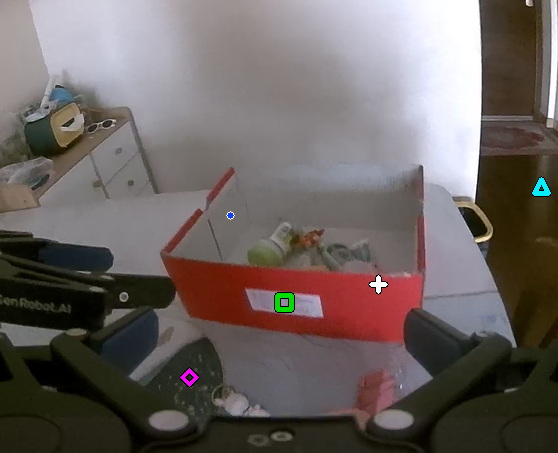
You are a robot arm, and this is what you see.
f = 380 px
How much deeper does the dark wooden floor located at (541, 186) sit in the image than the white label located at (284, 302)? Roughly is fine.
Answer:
54 in
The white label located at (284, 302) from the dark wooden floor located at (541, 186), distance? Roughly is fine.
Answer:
79 in
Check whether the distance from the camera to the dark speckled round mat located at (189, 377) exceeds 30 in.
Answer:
no
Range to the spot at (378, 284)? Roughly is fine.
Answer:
12 in
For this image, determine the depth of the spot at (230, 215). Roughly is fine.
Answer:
21 in
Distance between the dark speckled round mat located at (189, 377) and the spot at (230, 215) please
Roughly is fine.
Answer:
9 in
